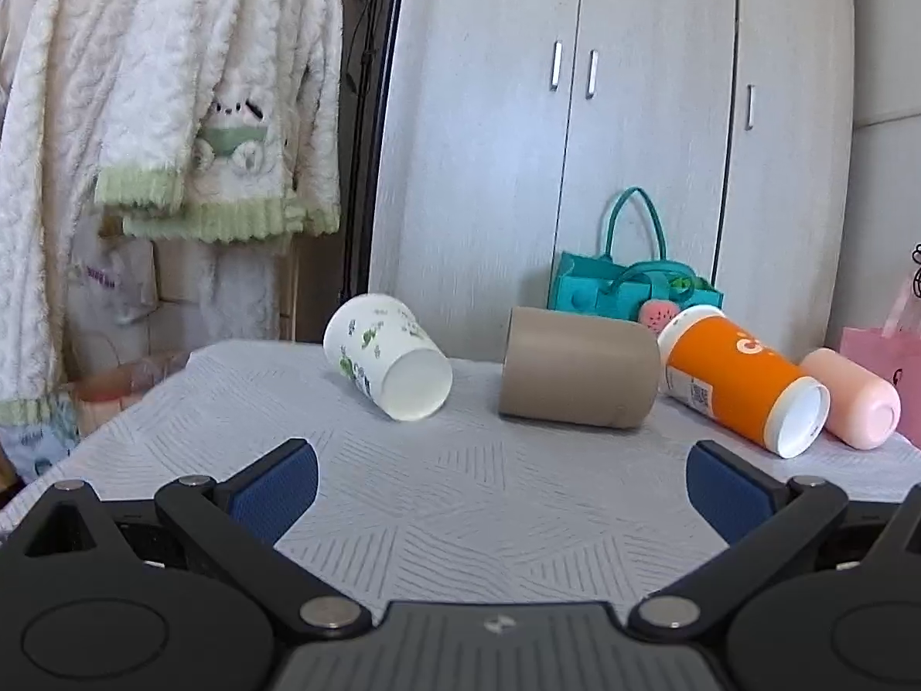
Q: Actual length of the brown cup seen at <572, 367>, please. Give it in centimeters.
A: About 10.4 cm
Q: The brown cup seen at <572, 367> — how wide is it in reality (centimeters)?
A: About 7.3 cm
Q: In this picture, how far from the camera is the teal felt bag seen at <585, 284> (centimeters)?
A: About 91.7 cm
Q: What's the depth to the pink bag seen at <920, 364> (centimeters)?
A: About 80.8 cm
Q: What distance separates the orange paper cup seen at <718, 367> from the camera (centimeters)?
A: About 40.9 cm
